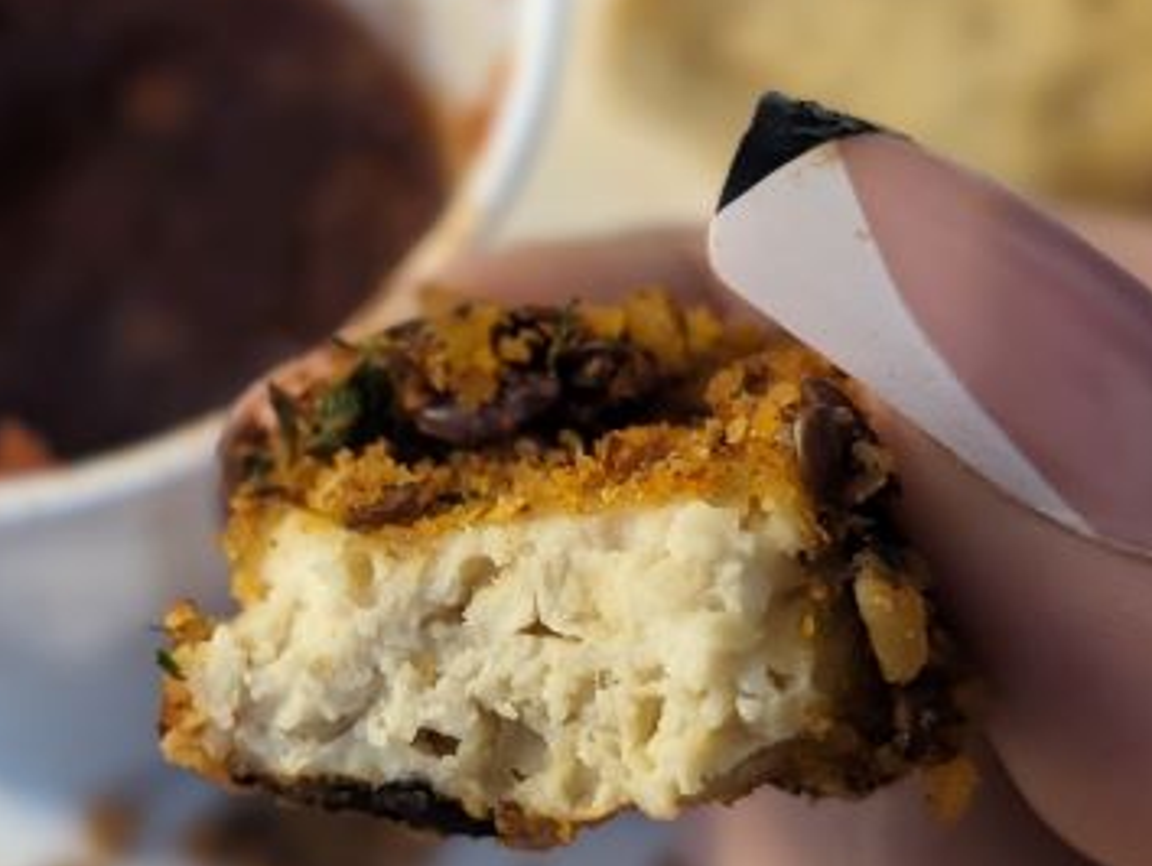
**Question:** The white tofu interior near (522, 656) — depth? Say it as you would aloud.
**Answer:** Eighteen centimetres.

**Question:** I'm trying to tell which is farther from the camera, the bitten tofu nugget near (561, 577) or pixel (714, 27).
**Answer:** Pixel (714, 27).

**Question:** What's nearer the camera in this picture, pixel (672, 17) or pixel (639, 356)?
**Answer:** Pixel (639, 356).

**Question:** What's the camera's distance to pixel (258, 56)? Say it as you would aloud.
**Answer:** Twenty-six centimetres.

